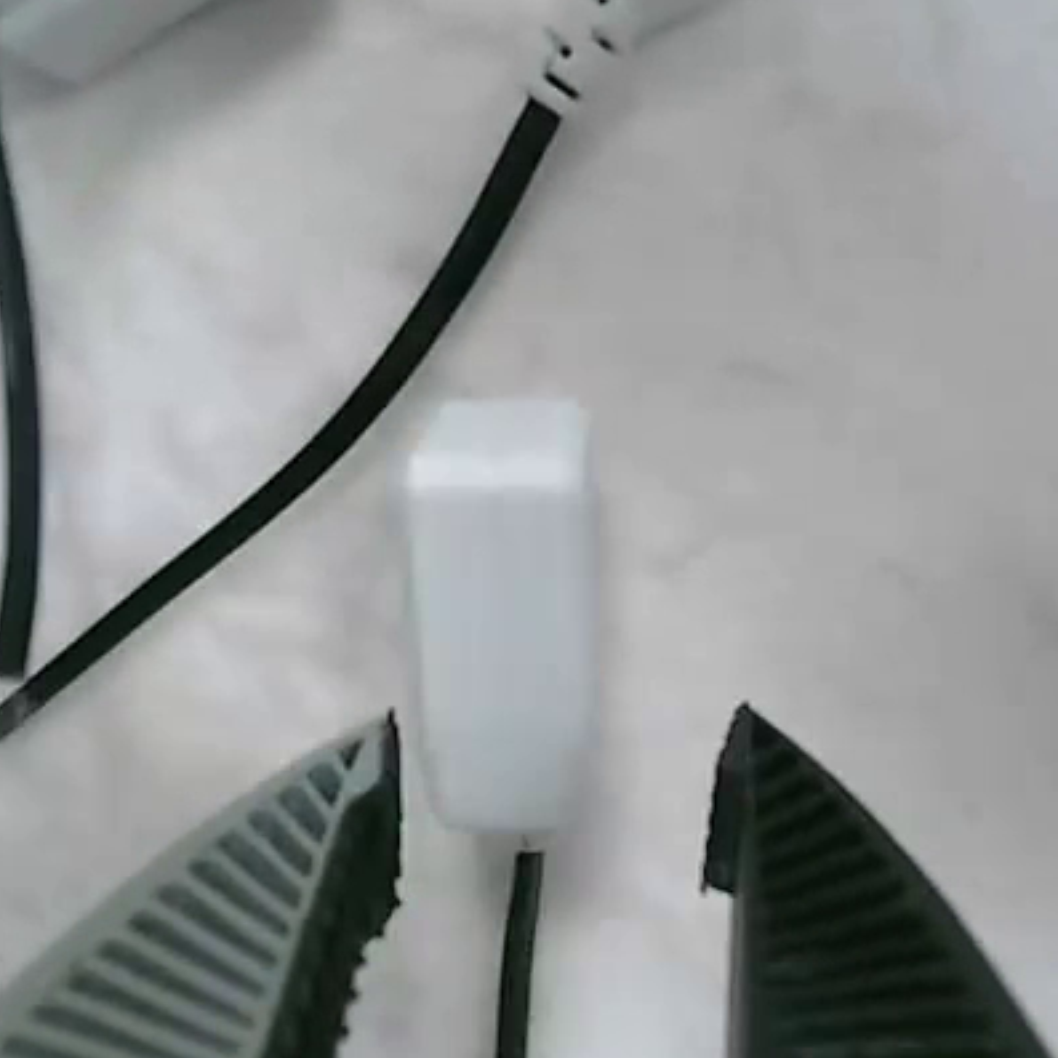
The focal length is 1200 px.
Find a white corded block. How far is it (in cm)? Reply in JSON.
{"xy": [499, 600], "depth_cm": 14.7}
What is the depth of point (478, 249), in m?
0.165
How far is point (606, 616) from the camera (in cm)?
16.6
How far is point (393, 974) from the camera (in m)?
0.178
